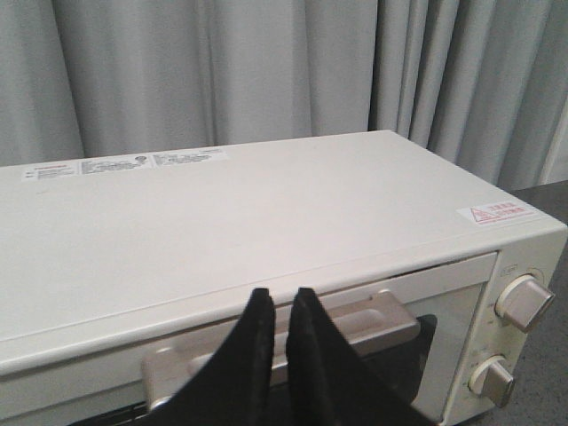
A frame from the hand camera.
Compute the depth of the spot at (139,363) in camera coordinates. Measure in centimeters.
19.5 cm
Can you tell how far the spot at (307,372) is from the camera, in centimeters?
7.7 cm
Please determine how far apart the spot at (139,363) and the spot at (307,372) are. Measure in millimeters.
144 mm
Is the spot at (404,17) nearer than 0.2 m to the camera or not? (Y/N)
N
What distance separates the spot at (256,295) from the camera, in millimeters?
104 mm
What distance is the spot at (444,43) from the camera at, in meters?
0.649 m
